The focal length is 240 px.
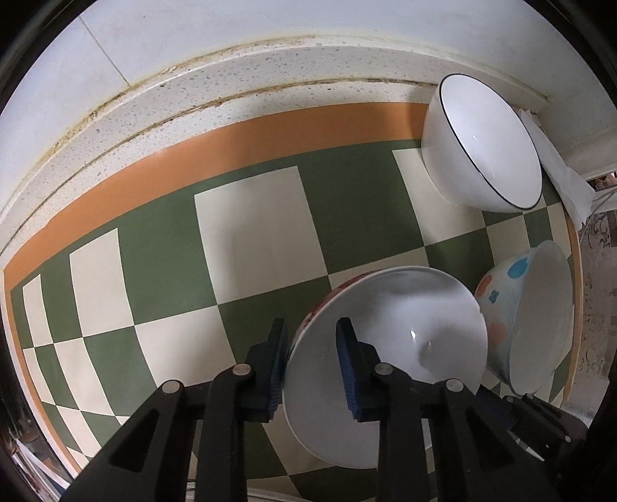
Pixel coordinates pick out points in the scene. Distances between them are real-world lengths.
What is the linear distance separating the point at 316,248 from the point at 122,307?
0.167 m

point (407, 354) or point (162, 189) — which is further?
point (162, 189)

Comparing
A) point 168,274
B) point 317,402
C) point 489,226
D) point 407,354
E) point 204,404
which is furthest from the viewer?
point 489,226

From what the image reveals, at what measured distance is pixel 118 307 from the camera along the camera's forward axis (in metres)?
0.147

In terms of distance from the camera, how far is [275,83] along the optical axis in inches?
6.41

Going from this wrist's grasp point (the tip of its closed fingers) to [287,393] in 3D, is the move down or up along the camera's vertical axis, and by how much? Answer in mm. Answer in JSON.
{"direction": "down", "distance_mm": 27}

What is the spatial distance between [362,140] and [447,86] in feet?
0.287

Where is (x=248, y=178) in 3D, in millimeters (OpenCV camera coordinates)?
(-45, -60, 162)

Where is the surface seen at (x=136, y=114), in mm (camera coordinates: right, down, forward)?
(-152, -128, 134)

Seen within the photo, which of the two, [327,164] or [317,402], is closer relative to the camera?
[317,402]

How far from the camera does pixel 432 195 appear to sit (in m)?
0.173

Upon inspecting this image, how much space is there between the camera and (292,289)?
0.525 feet

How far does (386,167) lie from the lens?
170mm

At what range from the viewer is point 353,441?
0.328ft

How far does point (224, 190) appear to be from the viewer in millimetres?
160

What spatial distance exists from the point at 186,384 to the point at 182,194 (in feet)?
0.486

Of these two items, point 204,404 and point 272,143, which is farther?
point 272,143

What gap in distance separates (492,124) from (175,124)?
0.277 m

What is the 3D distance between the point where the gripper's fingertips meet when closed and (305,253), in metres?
0.051

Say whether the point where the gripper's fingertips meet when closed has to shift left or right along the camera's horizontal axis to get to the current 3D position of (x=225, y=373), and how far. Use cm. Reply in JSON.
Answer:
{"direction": "left", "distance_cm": 3.0}

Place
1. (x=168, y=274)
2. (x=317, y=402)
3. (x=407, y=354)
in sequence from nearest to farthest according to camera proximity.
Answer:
(x=317, y=402) < (x=407, y=354) < (x=168, y=274)

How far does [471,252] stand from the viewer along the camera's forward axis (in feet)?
0.568

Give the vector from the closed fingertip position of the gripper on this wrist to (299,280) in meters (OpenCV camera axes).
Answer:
(-0.007, -0.022, 0.030)

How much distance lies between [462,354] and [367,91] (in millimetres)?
225

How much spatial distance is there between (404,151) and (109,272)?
27.2 cm

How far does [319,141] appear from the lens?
0.167 meters

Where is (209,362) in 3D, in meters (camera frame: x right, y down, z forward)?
(-0.074, 0.074, 0.152)
